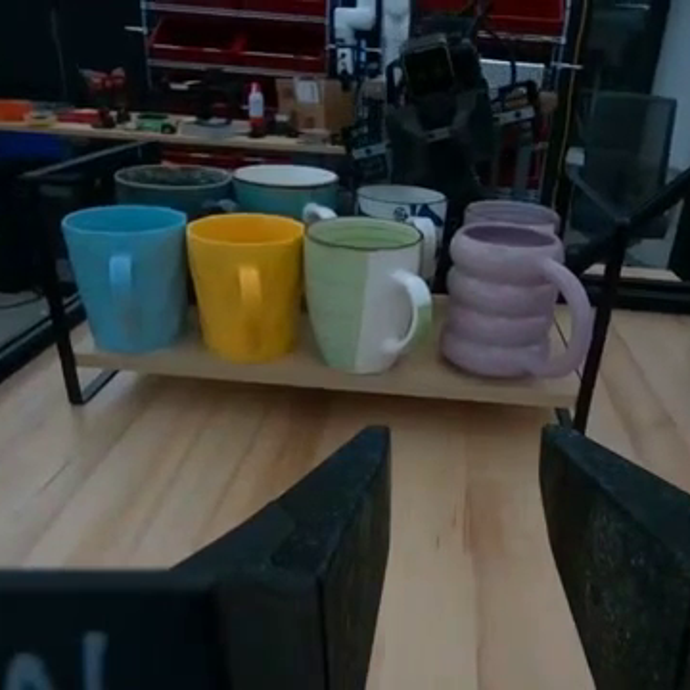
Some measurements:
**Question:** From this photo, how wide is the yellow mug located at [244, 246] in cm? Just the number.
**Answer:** 7.5

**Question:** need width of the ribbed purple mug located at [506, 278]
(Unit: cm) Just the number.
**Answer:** 10.6

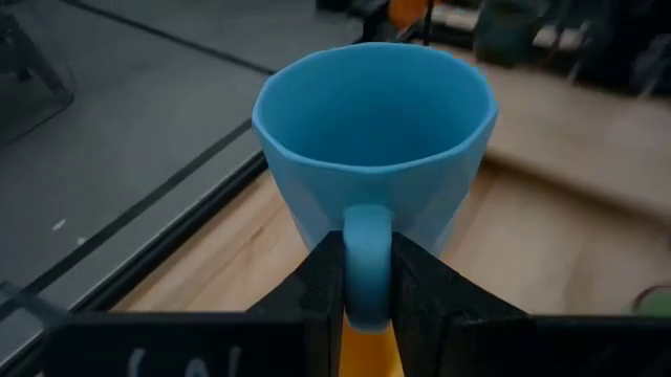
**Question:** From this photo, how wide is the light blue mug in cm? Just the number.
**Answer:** 7.8

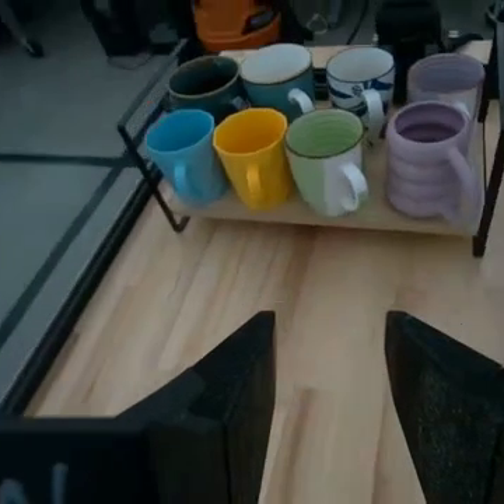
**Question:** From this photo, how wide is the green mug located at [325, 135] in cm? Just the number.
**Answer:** 7.6

